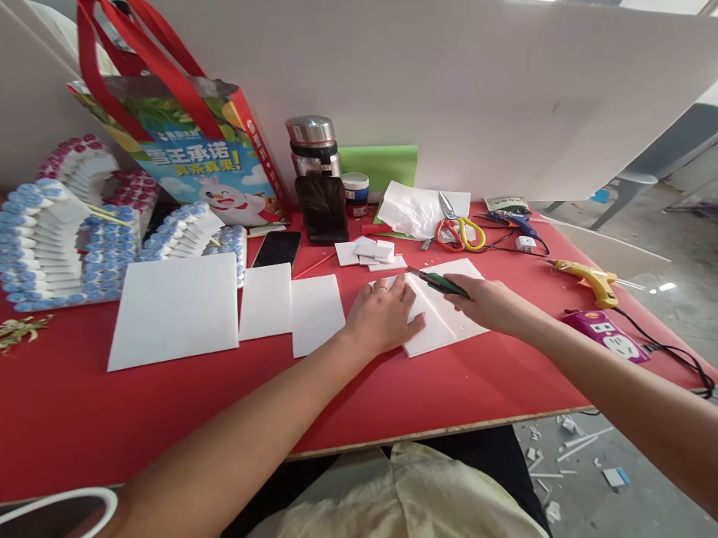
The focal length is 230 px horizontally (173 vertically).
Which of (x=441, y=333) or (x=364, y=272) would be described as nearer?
(x=441, y=333)

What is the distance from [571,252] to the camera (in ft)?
1.528

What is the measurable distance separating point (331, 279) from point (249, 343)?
172mm

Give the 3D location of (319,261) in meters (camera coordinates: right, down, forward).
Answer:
(-0.073, -0.019, 0.449)

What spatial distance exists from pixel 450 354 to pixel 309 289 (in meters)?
0.257

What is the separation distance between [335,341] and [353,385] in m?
0.092

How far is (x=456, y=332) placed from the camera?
332 mm

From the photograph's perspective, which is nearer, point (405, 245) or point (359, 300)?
point (359, 300)

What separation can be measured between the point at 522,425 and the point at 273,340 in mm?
1045

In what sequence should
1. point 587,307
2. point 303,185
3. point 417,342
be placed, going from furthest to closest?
point 303,185
point 587,307
point 417,342

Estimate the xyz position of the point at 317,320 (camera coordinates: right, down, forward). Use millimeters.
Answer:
(-61, 103, 361)

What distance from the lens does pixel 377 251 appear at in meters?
0.440

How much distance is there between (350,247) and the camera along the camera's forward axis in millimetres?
465

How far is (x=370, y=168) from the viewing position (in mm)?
466

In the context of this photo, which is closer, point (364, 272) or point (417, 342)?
point (417, 342)

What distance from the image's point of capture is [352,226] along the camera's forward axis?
527 millimetres

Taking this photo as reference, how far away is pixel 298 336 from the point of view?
1.129 ft

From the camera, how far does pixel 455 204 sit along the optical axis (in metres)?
0.511

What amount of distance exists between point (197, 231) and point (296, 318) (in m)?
0.252

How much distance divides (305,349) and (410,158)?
461 millimetres

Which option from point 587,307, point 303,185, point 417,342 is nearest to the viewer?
point 417,342

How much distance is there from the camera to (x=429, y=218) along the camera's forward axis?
0.491 metres

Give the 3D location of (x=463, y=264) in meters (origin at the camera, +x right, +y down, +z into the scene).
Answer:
(0.206, -0.010, 0.435)
